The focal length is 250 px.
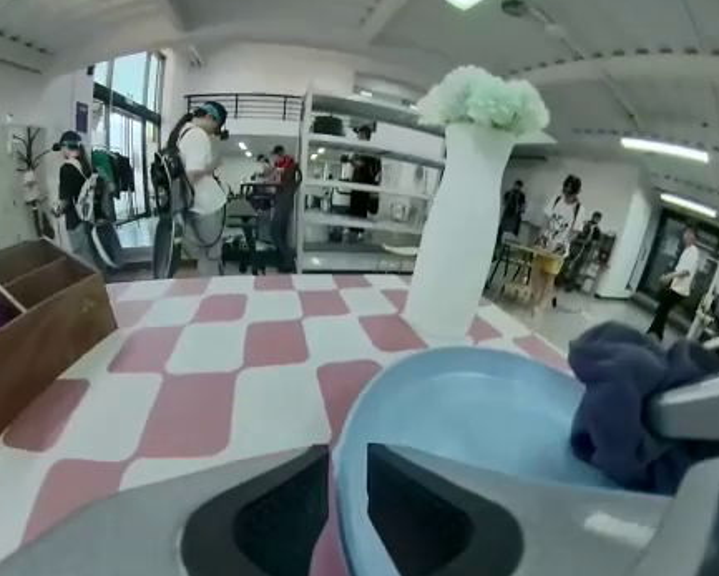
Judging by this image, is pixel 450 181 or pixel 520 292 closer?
pixel 450 181

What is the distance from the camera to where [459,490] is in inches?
2.30

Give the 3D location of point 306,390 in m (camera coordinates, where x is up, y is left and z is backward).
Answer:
(-0.085, 0.044, -0.193)

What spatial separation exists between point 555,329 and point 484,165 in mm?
2890

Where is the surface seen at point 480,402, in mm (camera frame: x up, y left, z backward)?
(-92, -101, -182)

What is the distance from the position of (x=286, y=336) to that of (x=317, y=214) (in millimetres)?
2696

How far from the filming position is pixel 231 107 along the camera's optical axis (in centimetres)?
455.5

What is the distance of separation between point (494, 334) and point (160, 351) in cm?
41.1

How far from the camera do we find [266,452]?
13.5 cm

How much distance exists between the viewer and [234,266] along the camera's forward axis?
2072 mm

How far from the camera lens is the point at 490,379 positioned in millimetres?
201

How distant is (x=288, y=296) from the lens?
0.36 meters

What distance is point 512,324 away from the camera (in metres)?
0.36

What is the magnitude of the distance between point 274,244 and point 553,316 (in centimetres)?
319.4

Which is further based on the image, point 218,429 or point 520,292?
point 520,292

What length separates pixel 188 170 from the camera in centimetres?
126.1

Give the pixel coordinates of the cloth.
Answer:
(633,400)

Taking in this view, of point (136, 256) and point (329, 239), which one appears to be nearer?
point (136, 256)
